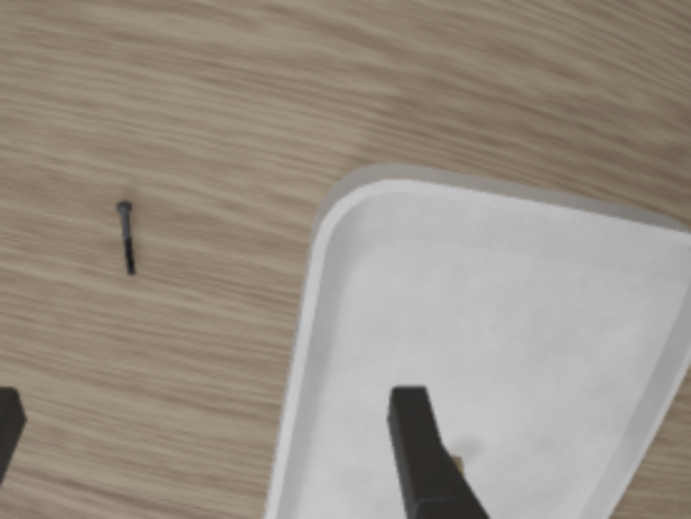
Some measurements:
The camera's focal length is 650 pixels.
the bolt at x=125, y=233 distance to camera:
0.20 metres
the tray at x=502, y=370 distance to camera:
0.24 metres
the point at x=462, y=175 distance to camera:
0.20 metres
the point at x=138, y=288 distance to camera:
0.22 metres
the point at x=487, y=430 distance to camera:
0.25 metres
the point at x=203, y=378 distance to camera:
0.23 metres
